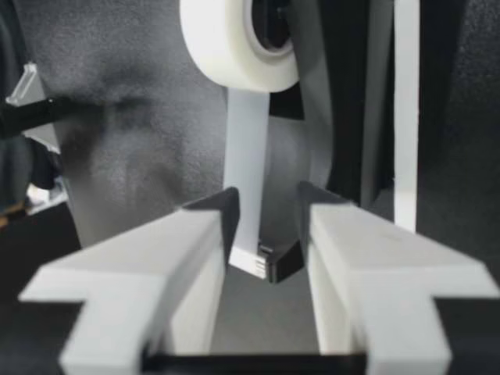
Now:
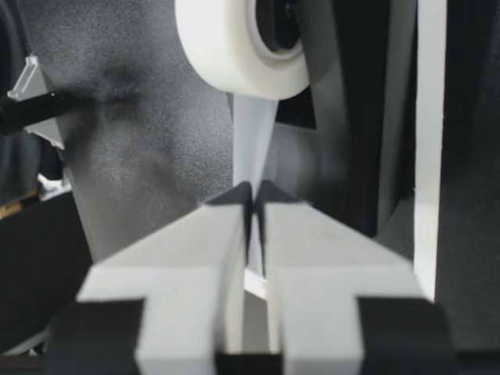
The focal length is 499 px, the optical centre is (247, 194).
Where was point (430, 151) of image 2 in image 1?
[408, 143]
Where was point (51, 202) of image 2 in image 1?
[38, 216]
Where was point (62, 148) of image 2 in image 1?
[59, 152]
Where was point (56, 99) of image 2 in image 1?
[54, 105]
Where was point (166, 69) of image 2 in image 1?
[163, 73]
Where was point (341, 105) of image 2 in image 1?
[326, 96]
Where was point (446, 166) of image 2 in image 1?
[422, 156]
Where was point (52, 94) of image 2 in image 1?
[50, 100]
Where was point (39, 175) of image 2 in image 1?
[30, 185]
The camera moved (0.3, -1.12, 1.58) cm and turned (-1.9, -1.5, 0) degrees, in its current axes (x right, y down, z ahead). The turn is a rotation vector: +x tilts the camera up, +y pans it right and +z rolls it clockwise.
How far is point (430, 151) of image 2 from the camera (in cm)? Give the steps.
Match in image 1: (408, 143)
Lens distortion: small
Corrected for the turn = (408, 143) rotated by (1.9, 1.5, 0) degrees = (423, 126)
Shift in y = 126 - 151 = -25 px
Pixels from centre = 126 - 194 = -68 px
Depth = (focal length * move down - pixels from centre * move ahead) / shift = (499 * (-1.12) - (-68) * 1.58) / (-25) = (-558.88 - (-107.44)) / (-25) = -451.44 / (-25) = 18.1 cm
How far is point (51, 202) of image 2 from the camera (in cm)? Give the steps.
Match in image 1: (38, 216)
Lens distortion: small
Corrected for the turn = (38, 216) rotated by (1.9, 1.5, 0) degrees = (53, 199)
Shift in y = 199 - 202 = -3 px, too small to triangulate
Depth by eye: about 163.3 cm
